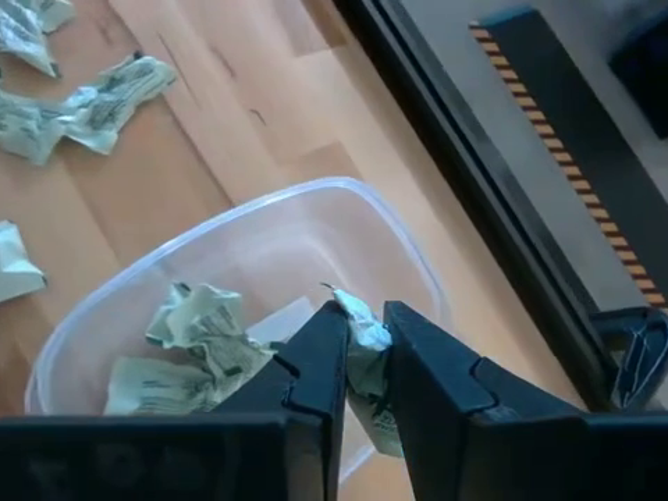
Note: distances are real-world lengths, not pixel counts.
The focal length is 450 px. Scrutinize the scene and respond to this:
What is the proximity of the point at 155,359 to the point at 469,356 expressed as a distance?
0.136 metres

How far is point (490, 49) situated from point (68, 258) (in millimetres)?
1906

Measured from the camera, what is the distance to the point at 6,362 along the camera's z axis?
6.25 inches

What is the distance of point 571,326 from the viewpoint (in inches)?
10.38

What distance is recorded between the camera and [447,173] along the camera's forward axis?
0.898ft

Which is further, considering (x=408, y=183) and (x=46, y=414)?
(x=408, y=183)

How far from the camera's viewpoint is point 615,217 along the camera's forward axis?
5.742ft

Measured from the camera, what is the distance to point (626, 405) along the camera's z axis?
0.810ft

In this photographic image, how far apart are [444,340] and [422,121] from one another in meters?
0.214

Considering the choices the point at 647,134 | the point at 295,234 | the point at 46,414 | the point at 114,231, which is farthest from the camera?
the point at 647,134

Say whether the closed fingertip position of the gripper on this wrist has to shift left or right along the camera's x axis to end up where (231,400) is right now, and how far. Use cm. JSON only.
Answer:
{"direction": "left", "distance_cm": 2.4}

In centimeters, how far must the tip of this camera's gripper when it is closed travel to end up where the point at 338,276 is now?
11.5

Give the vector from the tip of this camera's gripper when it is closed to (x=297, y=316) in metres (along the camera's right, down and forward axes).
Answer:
(-0.027, 0.012, 0.100)

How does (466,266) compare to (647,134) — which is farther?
(647,134)

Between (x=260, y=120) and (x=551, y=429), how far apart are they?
215mm

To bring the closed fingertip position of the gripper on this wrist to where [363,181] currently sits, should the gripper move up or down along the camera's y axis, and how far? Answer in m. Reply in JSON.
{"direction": "up", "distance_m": 0.056}

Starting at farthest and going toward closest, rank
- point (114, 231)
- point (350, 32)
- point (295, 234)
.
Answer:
point (350, 32) > point (295, 234) > point (114, 231)

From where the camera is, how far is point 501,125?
1698mm

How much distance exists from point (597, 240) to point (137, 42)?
186.5cm

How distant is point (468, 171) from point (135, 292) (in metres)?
0.190

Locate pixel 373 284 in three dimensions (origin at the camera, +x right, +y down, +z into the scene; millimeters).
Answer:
(20, 17, 231)

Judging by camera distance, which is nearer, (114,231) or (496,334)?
(114,231)

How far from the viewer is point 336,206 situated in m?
0.235

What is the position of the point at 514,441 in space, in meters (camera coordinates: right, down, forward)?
(0.020, 0.021, 0.051)

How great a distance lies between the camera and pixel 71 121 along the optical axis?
0.183 meters

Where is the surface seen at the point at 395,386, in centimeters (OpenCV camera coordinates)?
(1.3, 2.8, 9.5)

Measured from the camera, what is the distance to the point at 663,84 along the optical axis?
6.530 ft
